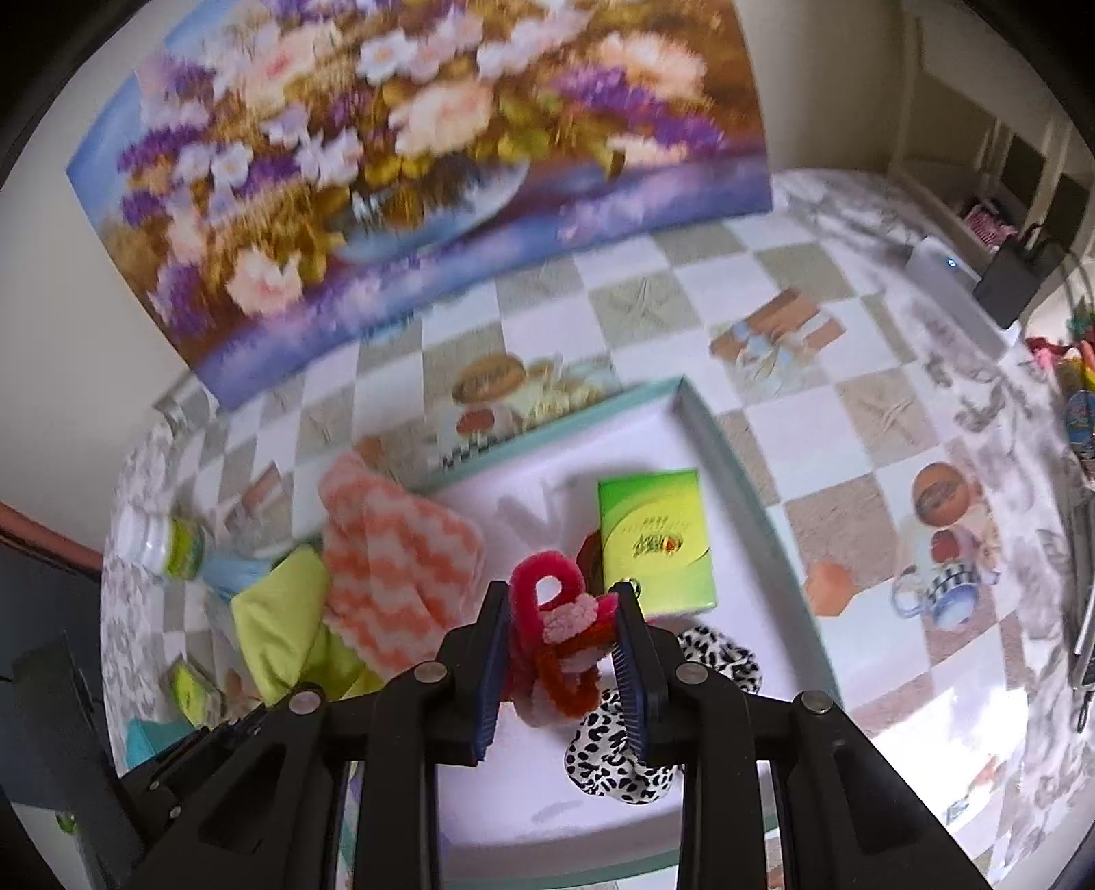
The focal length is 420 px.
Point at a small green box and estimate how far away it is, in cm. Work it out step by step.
Pixel: (655, 542)
Edges: (645, 473), (663, 615)
Size in the image = √((663 - 645)² + (615 - 473)²) = 143 px
True size ≈ 6.2 cm
Depth = focal length · true size / size in the image = 420 · 6.2 / 143 = 18.2 cm
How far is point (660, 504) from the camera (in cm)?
17.9
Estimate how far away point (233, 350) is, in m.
0.313
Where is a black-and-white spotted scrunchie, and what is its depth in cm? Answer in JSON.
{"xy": [599, 761], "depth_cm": 13.8}
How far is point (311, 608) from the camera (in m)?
0.183
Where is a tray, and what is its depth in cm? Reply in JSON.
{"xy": [514, 820], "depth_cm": 17.5}
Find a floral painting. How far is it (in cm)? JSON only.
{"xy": [306, 171], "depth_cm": 21.1}
